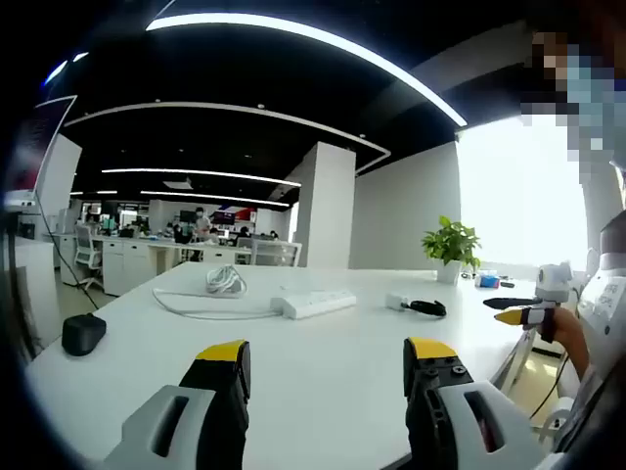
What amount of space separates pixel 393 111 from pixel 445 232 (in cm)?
205.1

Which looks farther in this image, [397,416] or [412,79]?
[412,79]

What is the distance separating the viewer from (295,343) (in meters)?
0.278

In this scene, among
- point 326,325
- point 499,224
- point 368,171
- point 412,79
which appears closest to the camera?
point 326,325

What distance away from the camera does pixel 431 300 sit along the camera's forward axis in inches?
23.29

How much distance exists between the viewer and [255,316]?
0.362 metres

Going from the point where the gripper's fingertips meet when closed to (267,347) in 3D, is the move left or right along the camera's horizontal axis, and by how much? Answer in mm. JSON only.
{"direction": "left", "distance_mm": 73}

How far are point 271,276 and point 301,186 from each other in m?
2.841

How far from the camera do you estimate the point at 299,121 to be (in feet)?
8.406

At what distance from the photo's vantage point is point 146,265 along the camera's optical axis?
6.019 ft

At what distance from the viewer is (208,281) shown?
46.0cm

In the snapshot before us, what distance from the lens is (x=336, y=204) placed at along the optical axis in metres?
3.169

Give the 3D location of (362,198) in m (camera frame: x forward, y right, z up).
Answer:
(3.981, 0.779, 0.968)

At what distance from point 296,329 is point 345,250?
114.01 inches

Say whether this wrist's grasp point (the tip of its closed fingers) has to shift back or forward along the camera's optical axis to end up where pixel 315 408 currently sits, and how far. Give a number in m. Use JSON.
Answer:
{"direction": "forward", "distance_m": 0.021}

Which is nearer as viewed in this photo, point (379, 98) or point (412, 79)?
point (412, 79)

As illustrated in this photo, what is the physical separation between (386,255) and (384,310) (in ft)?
9.646

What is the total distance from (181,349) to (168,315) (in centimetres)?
12.0

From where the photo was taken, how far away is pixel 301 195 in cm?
336.6

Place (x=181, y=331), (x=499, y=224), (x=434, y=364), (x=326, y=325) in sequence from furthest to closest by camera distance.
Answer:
(x=499, y=224) → (x=326, y=325) → (x=181, y=331) → (x=434, y=364)

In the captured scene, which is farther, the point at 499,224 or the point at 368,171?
the point at 368,171

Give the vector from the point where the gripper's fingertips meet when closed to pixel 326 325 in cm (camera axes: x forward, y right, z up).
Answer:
(23.8, 0.8, -9.3)

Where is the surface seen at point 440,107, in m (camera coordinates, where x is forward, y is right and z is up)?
(1.628, 1.301, 1.548)

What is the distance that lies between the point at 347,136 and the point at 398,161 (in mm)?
993

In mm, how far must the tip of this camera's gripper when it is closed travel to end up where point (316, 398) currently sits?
102

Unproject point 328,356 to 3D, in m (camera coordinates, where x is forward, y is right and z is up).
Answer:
(0.247, 0.007, -0.144)

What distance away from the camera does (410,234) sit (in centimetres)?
288.0
